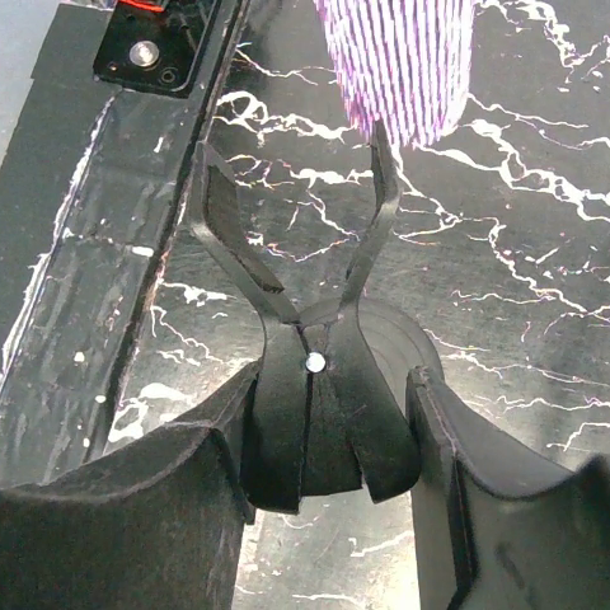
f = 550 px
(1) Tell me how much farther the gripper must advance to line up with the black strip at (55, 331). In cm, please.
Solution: around 13.1cm
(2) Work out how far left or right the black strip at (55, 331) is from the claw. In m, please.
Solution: left 0.185m
